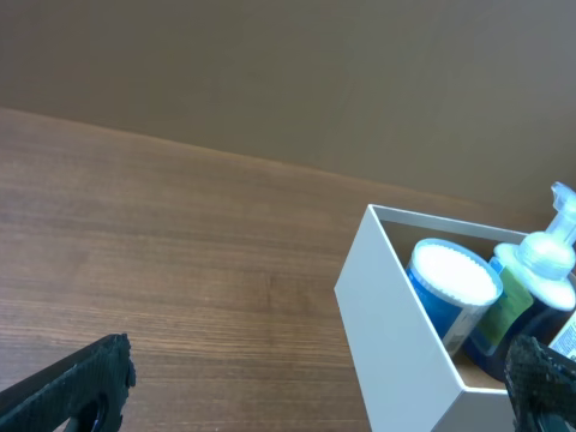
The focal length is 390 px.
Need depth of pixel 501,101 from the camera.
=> Around 60.1 cm
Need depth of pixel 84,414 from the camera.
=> Around 8.6 cm
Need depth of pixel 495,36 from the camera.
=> Around 54.5 cm
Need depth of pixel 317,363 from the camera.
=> Around 31.2 cm
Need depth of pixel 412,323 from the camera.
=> Around 24.1 cm
